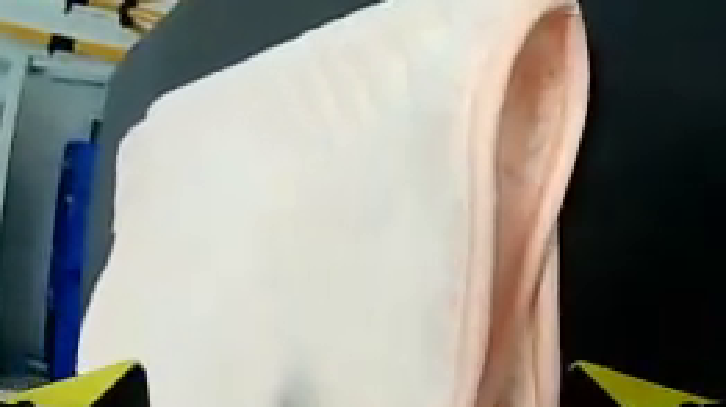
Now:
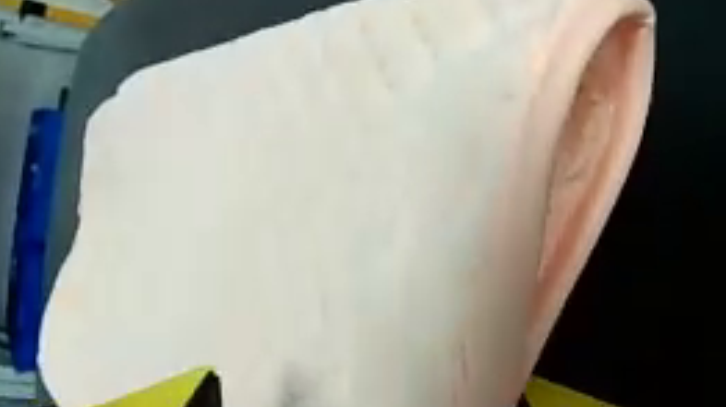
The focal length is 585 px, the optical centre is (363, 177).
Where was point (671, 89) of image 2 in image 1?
[610, 77]
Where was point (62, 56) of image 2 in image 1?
[92, 90]
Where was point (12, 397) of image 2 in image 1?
out of view
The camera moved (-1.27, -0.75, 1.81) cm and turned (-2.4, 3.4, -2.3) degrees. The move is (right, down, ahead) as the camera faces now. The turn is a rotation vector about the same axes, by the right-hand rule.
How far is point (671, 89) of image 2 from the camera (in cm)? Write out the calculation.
Match in image 1: (610, 77)
Lens distortion: too large to triangulate
Depth ~ 10.2 cm
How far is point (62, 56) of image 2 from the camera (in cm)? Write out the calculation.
Match in image 1: (92, 90)
Lens distortion: too large to triangulate
Depth ~ 205.4 cm
